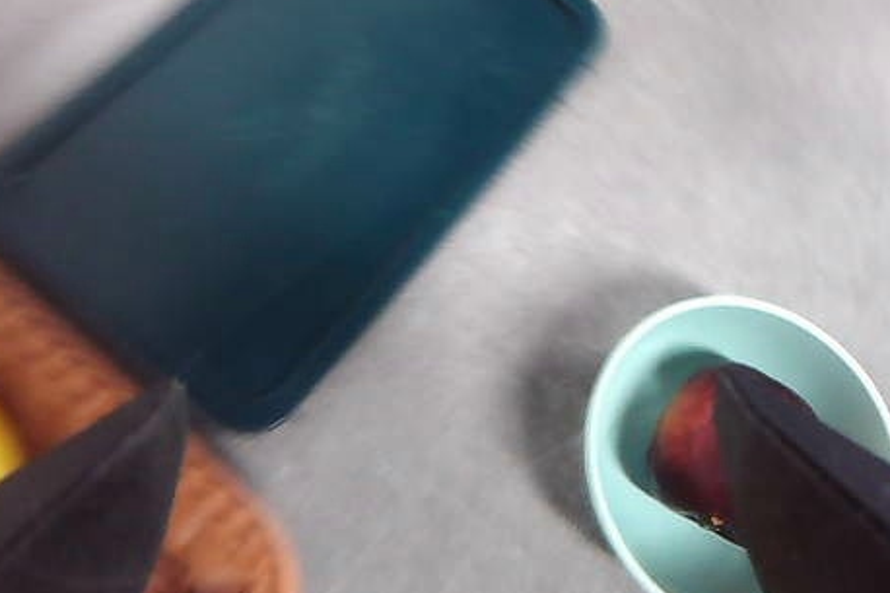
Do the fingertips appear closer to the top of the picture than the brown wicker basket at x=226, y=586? Yes.
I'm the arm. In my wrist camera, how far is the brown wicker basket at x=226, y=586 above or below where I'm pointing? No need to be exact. Just 152 millimetres down.
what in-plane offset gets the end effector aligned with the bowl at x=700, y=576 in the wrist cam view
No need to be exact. Move 95 millimetres to the right and 192 millimetres down.
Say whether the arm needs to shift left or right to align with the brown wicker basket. Confirmed: left.
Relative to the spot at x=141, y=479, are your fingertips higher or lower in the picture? The fingertips are higher in the picture.
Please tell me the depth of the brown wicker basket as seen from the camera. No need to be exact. Its depth is about 289 millimetres.
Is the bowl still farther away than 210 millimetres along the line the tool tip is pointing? no
